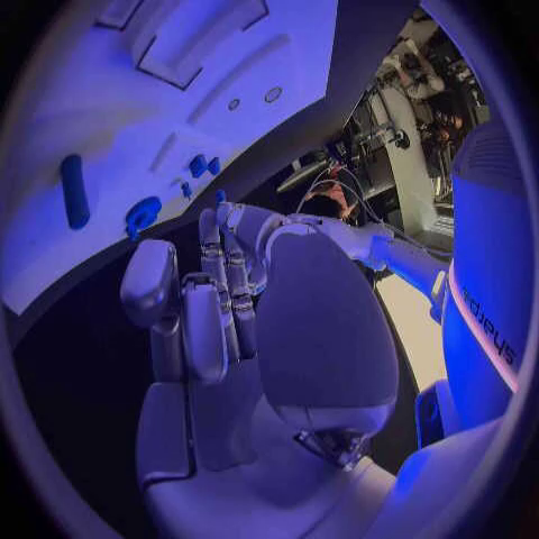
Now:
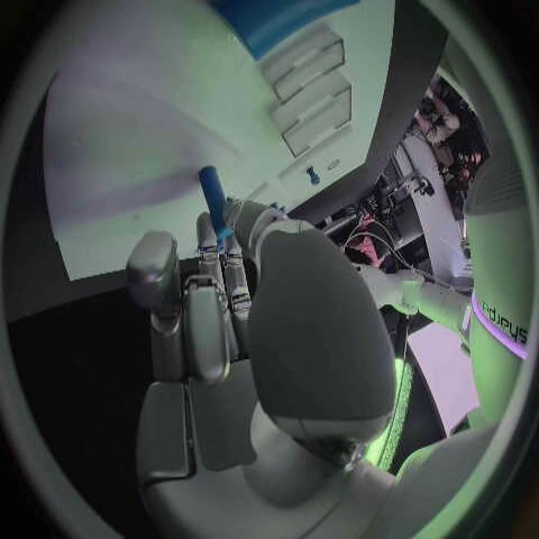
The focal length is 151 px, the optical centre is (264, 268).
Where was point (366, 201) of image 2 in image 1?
[335, 146]
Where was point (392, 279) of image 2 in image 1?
[360, 234]
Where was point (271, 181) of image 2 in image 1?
[180, 131]
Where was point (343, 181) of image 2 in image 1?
[298, 120]
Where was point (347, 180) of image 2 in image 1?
[304, 119]
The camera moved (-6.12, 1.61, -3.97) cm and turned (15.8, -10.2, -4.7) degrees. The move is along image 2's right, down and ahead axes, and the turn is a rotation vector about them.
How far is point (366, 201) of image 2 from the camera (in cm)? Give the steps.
Match in image 1: (335, 146)
Lens distortion: too large to triangulate
Depth by eye ≈ 58.5 cm
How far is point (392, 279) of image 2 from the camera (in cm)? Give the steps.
Match in image 1: (360, 234)
Lens distortion: too large to triangulate
Depth by eye ≈ 36.1 cm
